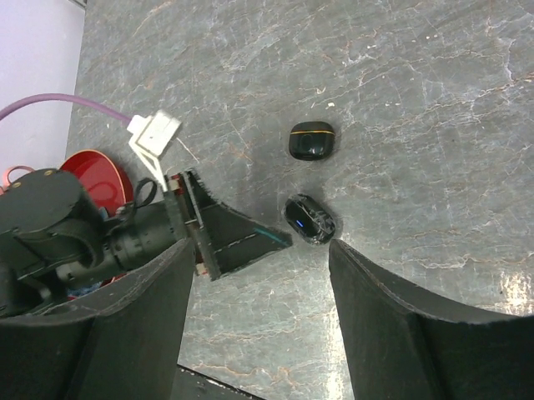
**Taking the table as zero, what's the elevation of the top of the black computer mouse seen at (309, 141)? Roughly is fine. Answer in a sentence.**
The top of the black computer mouse seen at (309, 141) is 1 inch above the table.

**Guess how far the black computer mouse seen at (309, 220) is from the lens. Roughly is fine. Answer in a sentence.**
Measured from the camera, the black computer mouse seen at (309, 220) is 14 inches away.

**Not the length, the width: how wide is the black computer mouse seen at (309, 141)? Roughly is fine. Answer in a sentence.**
From the image, the width of the black computer mouse seen at (309, 141) is estimated at 2 inches.

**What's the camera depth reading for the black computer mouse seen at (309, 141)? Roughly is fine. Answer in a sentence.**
The camera sees the black computer mouse seen at (309, 141) at a depth of 14 inches.

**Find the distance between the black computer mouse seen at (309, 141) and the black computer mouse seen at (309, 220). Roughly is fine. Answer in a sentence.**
The 3D distance between the black computer mouse seen at (309, 141) and the black computer mouse seen at (309, 220) comes to 3 inches.

